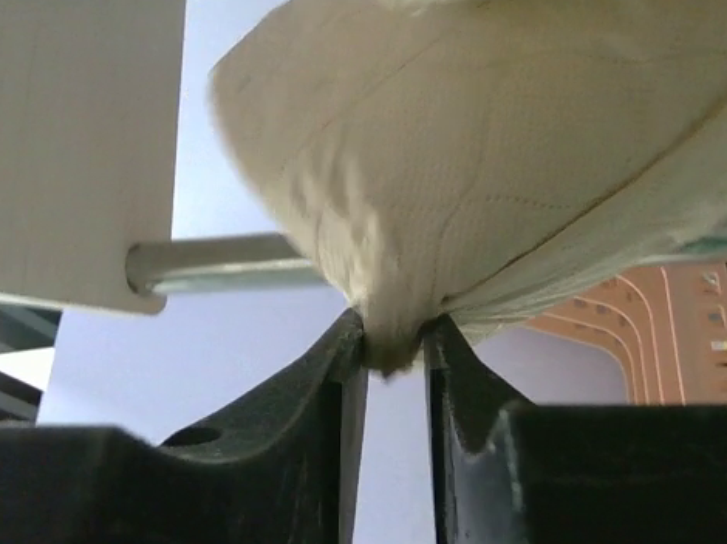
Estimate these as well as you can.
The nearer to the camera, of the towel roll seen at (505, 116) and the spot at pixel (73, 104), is the towel roll seen at (505, 116).
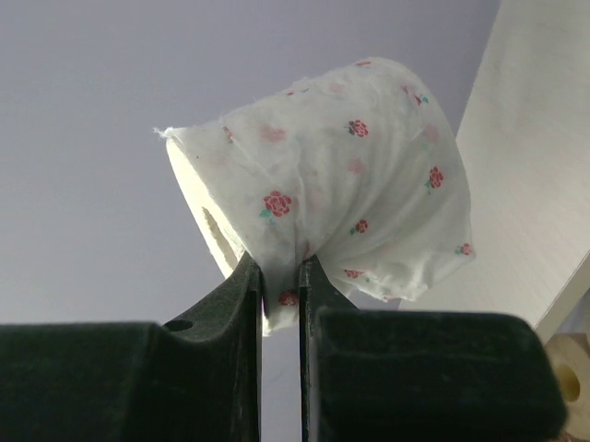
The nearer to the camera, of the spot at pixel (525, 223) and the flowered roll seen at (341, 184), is the flowered roll seen at (341, 184).
